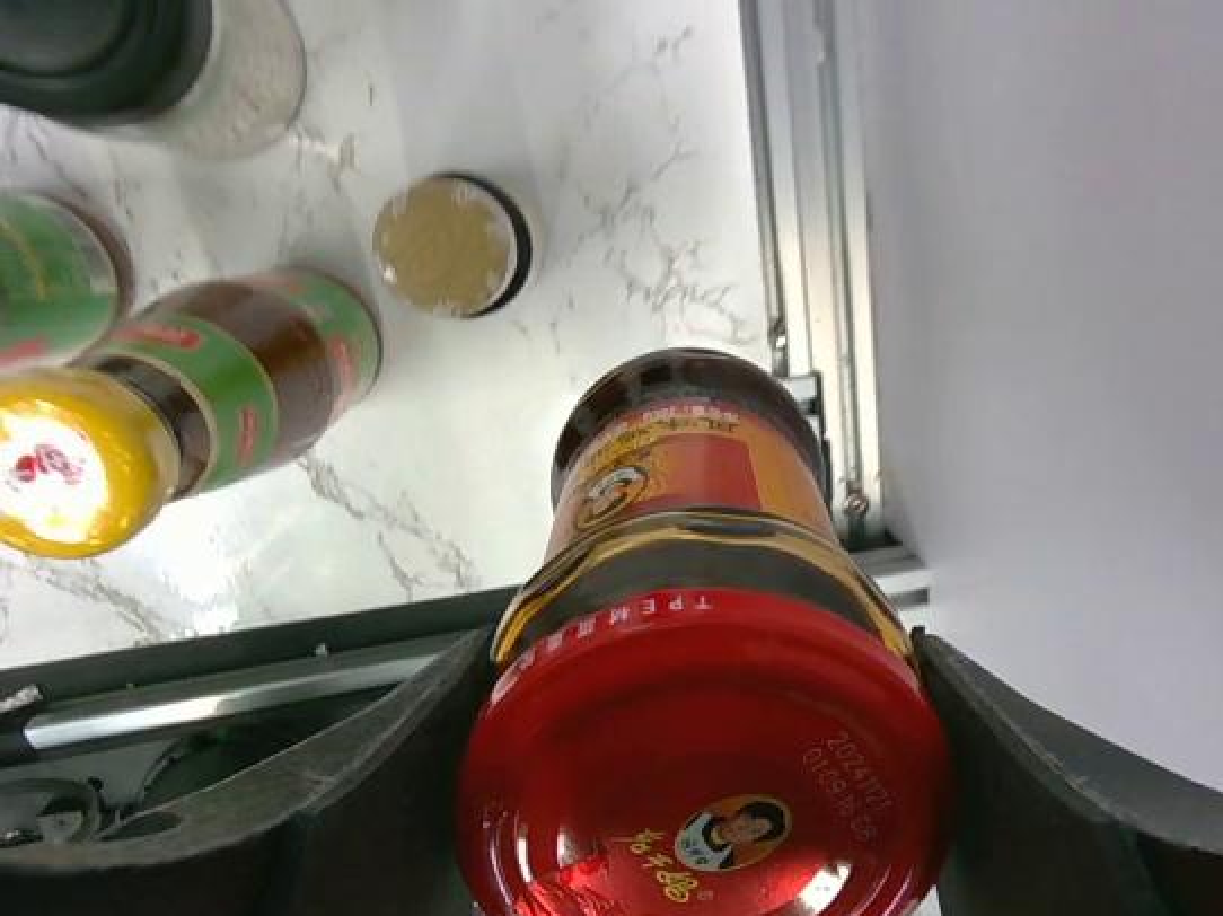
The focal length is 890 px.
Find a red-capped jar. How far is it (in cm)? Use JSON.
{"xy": [705, 799], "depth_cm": 10.6}
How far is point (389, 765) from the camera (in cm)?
9.8
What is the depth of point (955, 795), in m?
0.116
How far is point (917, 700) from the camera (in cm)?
10.8
